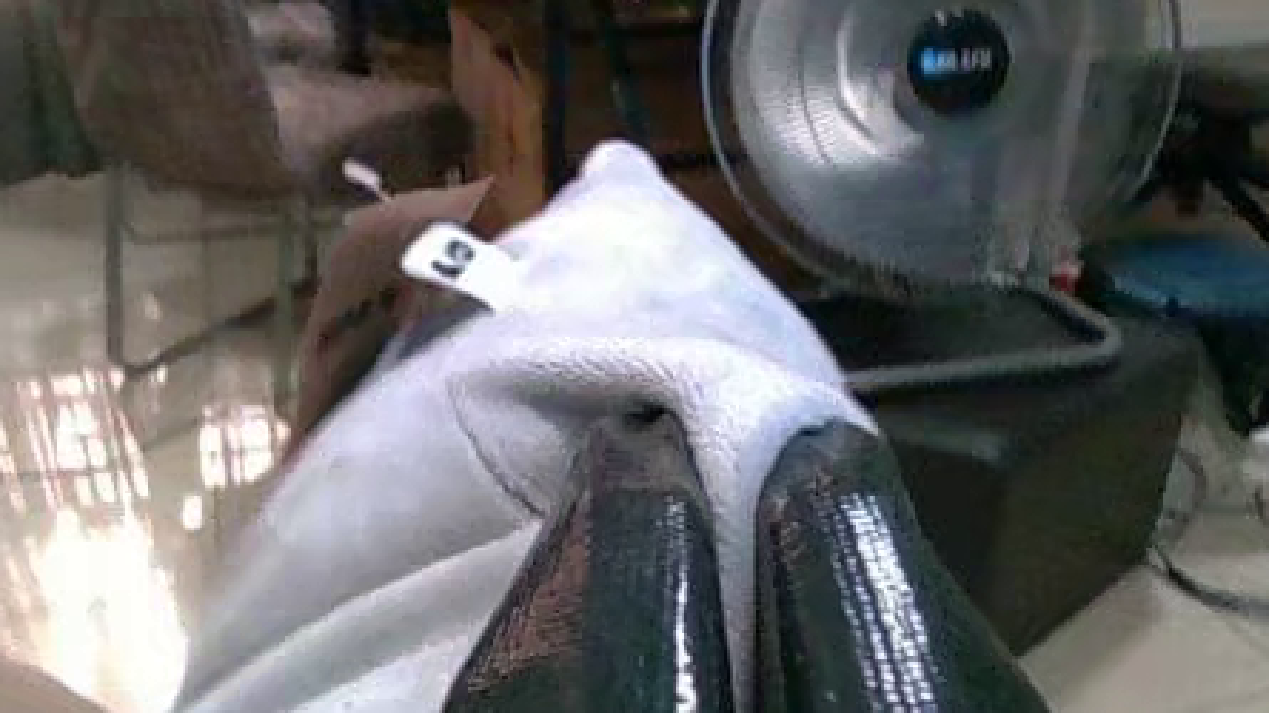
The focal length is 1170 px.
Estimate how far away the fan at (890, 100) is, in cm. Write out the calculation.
Real size ≈ 44.2 cm
Endpoints: (710, 121), (1178, 67)
Apparent size = sqrt((1178 - 710)^2 + (121 - 67)^2) = 471 px
Distance from the camera = focal length * real size / apparent size = 1170 * 44.2 / 471 = 109.8 cm
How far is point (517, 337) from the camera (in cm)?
12.3
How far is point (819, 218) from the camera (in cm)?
110.8
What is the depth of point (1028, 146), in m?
1.105
